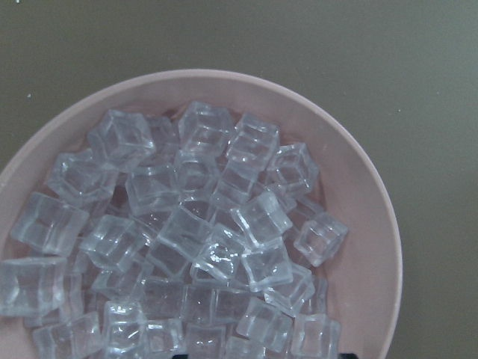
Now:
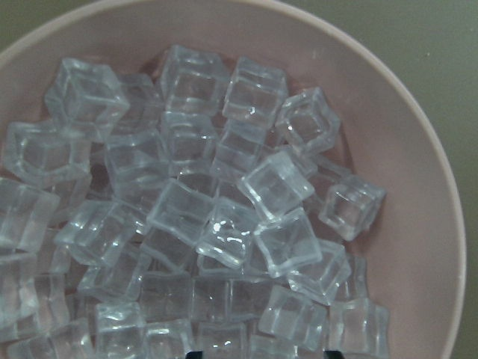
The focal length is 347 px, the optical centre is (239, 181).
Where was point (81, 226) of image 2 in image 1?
[101, 237]
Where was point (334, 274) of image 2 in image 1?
[301, 293]
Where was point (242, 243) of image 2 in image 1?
[230, 262]
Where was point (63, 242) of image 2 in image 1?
[87, 249]
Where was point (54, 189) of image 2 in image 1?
[86, 207]
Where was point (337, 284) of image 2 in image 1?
[303, 300]
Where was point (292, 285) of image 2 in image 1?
[266, 298]
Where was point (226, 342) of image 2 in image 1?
[209, 341]
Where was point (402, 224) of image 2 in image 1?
[358, 257]
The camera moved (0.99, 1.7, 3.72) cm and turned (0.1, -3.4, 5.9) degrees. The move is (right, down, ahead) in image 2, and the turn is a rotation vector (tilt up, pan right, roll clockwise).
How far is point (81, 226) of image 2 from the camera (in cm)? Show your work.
Match in image 1: (101, 237)
Lens distortion: small
Without the rotation = (101, 237) rotated by (-0.1, 3.4, -5.9) degrees = (131, 249)
Shift in x = 131 - 81 = 50 px
Pixels from centre = 131 - 239 = -108 px
Depth = (focal length * move right - pixels from centre * move ahead) / shift = (347 * 0.99 - (-108) * 3.72) / 50 = (343.53 - (-401.76)) / 50 = 745.29 / 50 = 14.9 cm
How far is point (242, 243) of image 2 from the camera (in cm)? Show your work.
Match in image 1: (230, 262)
Lens distortion: small
Without the rotation = (230, 262) rotated by (-0.1, 3.4, -5.9) degrees = (259, 262)
Shift in y = 262 - 243 = 19 px
Pixels from centre = 262 - 181 = 81 px
Depth = (focal length * move down - pixels from centre * move ahead) / shift = (347 * 1.7 - 81 * 3.72) / 19 = (589.9 - 301.32) / 19 = 288.58 / 19 = 15.2 cm
